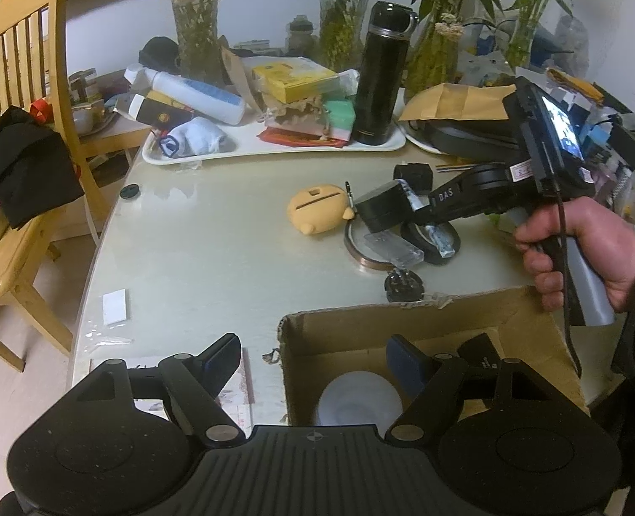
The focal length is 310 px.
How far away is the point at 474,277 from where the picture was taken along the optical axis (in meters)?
0.338

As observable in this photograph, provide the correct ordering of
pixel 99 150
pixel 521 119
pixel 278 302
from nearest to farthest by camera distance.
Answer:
pixel 521 119, pixel 278 302, pixel 99 150

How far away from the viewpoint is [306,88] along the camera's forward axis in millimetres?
411

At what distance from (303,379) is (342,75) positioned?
1.523 feet

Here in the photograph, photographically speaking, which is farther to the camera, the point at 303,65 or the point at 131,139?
the point at 131,139

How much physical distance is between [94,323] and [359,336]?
26.4cm

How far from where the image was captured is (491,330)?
0.931 feet

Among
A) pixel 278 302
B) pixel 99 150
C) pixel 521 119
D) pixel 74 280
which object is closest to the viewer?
pixel 521 119

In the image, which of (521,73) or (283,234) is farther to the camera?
(521,73)

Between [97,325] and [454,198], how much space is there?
13.86 inches

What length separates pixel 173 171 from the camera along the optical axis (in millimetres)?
418

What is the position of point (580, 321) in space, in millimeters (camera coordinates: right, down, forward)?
(205, 47, 177)

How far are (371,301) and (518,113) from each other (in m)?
0.220

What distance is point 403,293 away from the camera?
0.292 metres

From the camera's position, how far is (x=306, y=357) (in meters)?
0.255

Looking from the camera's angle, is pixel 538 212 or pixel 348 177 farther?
pixel 348 177

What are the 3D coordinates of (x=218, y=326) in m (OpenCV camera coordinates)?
(-0.092, 0.063, 0.276)

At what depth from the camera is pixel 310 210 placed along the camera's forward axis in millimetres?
327

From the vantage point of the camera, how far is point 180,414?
0.069 metres

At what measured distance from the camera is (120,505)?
3.2 centimetres

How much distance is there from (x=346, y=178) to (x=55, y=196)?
1.735 feet

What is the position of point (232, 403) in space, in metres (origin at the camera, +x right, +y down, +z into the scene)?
(-0.070, 0.119, 0.231)

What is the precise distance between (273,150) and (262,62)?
0.182 meters
